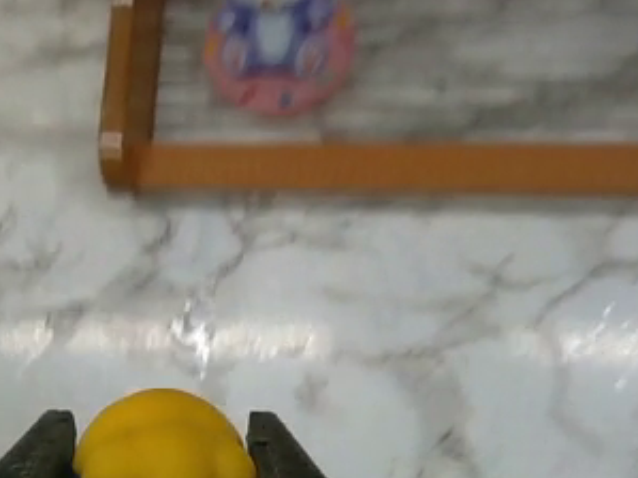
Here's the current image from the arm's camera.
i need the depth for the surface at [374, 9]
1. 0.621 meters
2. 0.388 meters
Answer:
2. 0.388 meters
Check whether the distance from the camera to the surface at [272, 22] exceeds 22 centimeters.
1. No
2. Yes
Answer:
2. Yes
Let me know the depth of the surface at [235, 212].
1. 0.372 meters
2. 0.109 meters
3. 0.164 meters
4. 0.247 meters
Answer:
1. 0.372 meters
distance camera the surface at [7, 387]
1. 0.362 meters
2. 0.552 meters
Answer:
1. 0.362 meters
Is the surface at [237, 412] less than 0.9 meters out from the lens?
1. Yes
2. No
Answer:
1. Yes
